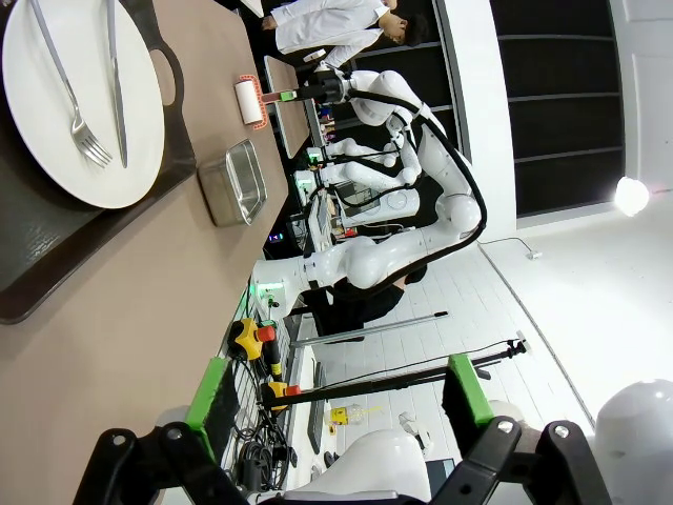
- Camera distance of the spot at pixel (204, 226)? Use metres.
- 0.55 m
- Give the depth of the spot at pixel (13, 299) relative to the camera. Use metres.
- 0.19 m
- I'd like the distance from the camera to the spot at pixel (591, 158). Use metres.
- 4.42 m
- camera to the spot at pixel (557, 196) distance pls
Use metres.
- 4.71 m
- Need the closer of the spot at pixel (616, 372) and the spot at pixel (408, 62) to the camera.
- the spot at pixel (616, 372)
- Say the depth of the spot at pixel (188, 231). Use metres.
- 0.50 m
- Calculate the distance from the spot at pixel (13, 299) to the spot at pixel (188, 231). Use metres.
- 0.32 m
